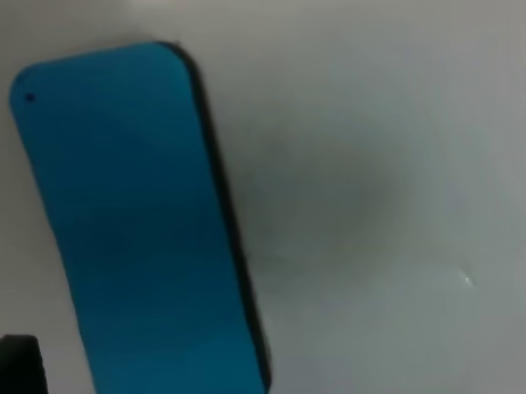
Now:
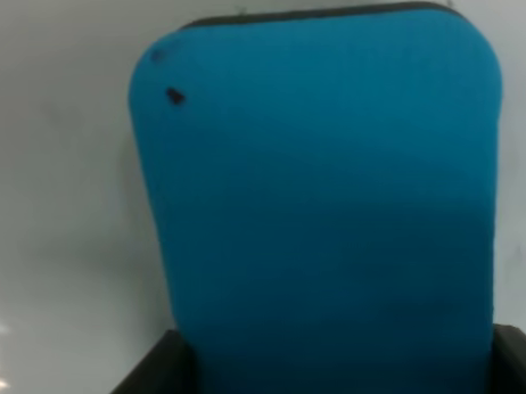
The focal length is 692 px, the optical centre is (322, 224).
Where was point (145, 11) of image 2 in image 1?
out of view
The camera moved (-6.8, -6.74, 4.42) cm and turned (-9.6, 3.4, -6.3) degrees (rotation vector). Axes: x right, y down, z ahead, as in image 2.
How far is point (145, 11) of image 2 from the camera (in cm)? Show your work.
Same point in image 1: out of view, so can't triangulate
Depth by eye ≈ 13.2 cm
